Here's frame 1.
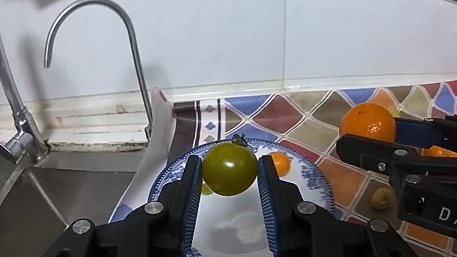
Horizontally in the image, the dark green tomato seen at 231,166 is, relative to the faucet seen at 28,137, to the right.
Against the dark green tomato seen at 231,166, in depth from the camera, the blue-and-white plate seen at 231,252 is farther.
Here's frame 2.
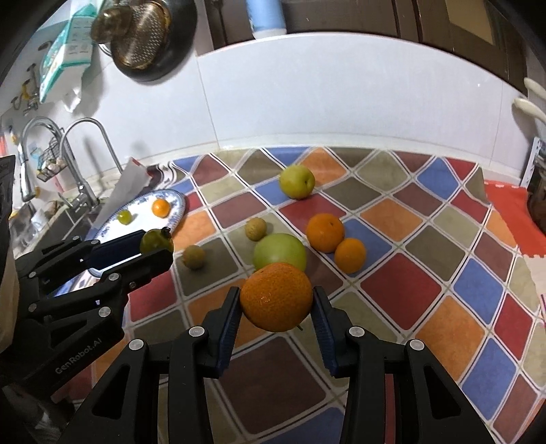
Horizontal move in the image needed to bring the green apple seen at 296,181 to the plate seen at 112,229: left.
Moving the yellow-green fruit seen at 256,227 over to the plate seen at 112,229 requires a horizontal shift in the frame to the left.
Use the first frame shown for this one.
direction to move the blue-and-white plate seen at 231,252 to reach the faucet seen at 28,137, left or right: left
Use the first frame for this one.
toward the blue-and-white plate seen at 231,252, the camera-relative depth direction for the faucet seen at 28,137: closer
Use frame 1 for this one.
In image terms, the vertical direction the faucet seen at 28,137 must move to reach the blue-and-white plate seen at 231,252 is down.
